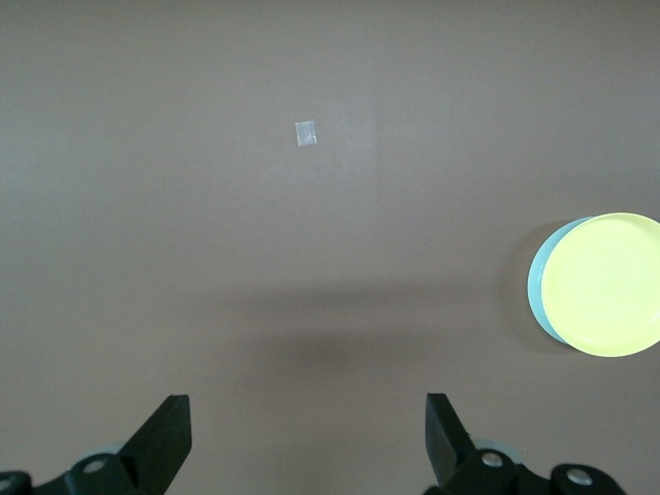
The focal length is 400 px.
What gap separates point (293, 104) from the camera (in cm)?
51.8

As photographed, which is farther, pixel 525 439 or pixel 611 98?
pixel 525 439

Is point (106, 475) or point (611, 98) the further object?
point (611, 98)

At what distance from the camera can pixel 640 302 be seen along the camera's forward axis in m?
0.523

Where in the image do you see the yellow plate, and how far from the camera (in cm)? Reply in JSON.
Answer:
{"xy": [609, 300], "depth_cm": 52.4}

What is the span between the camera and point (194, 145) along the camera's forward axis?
1.736ft

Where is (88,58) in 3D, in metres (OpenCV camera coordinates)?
(-0.320, -0.253, 0.517)

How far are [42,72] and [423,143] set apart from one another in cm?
50.8

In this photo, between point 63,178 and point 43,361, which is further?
point 43,361

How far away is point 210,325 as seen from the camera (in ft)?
1.853

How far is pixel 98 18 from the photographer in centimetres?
50.9

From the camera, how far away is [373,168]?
52.7cm

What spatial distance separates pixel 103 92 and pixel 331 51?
11.99 inches

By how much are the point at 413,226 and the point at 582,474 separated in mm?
453

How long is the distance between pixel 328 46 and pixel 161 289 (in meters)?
0.396

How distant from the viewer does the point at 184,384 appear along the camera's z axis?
22.76 inches

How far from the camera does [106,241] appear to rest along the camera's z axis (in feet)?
1.810

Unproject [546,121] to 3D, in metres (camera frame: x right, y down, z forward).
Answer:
(0.275, -0.169, 0.512)
